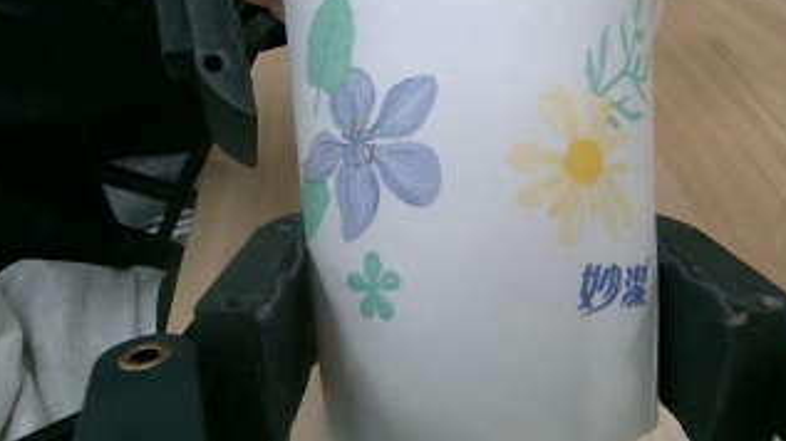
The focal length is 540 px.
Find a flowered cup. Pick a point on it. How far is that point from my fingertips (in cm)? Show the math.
Where the fingertips would meet: at (470, 254), depth ≈ 11.2 cm
Flowered cup: at (469, 30), depth ≈ 7.0 cm
Ahead = object depth − fingertip depth = 7.0 − 11.2 = -4.2 cm
Right of the fingertips ≈ -0.3 cm
Down from the fingertips ≈ -3.2 cm
Total distance = √(ahead² + right² + down²) = √((-4.2)² + (-0.3)² + (-3.2)²) = 5.3 cm
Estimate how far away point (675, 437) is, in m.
0.19
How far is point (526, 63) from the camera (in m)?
0.07
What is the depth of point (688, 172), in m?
0.27
